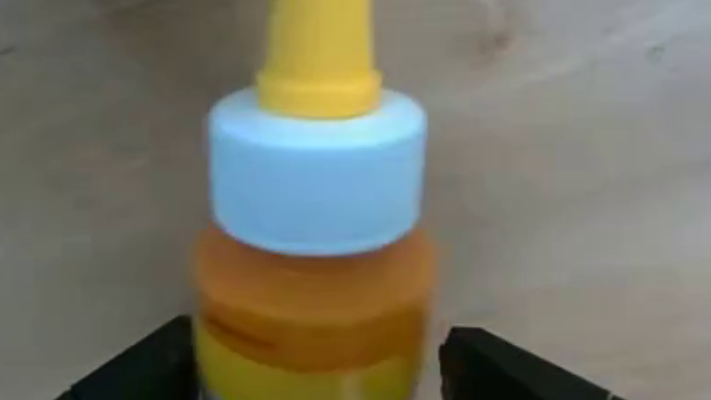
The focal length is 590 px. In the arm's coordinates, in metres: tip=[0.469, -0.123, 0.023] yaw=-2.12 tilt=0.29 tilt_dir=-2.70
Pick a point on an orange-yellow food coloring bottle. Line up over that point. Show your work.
Orange-yellow food coloring bottle: pixel (310, 290)
Going straight down, the gripper lands at: (324, 344)
Error right in the picture ~ -0.010 m
Error up in the picture ~ 0.026 m
Picture right, in the arm's axes = (cos(yaw), sin(yaw)) = (cos(-2.12), sin(-2.12)) = (-0.522, -0.853)
Picture up, in the arm's axes = (-sin(yaw), cos(yaw)) = (0.853, -0.522)
Move = error right * picture right + error up * picture up = -0.010 * (-0.522, -0.853) + 0.026 * (0.853, -0.522) = (0.027, -0.005) m
New position = tip + move = (0.469, -0.123) + (0.027, -0.005) = (0.496, -0.128) m
Length of the move = sqrt(0.027**2 + (-0.005)**2) = 0.027 m
Already lined up (within 0.02 m)? 0.027 >= 0.02, so no
